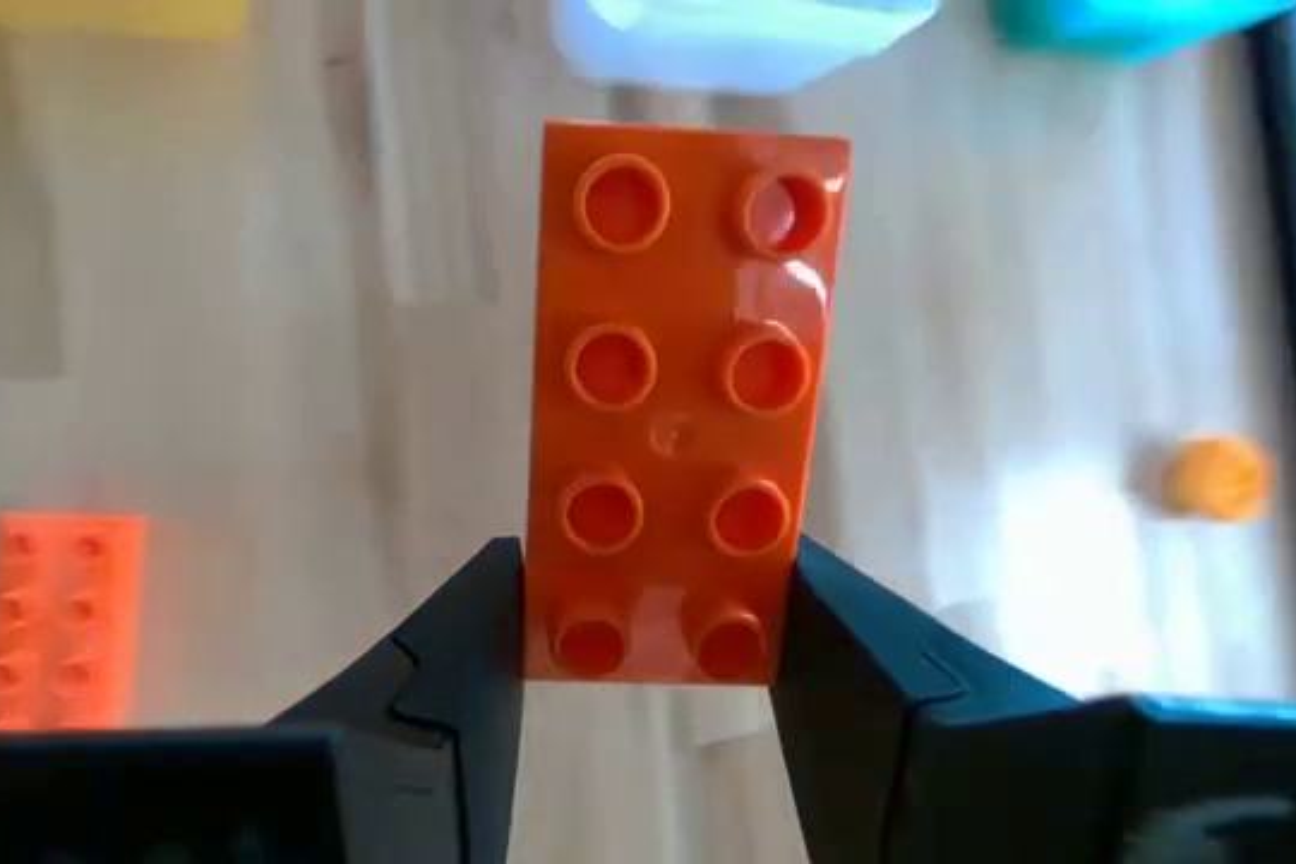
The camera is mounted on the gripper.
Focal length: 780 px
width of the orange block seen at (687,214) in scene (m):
0.031
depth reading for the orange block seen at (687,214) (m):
0.082
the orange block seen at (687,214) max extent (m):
0.061
